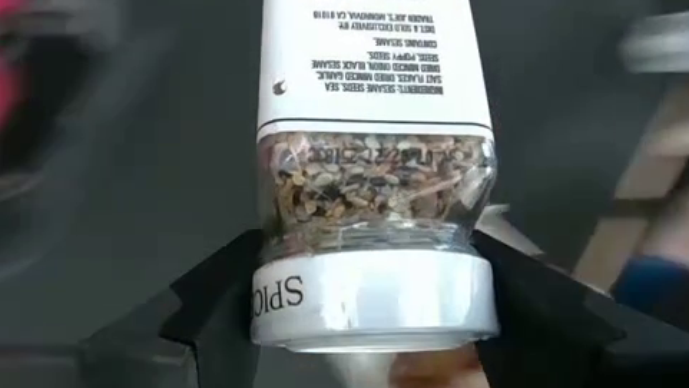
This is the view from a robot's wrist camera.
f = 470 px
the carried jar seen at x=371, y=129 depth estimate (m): 0.081
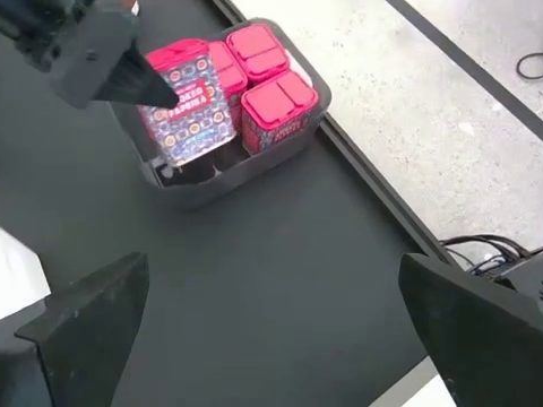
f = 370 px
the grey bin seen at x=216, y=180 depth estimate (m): 0.354
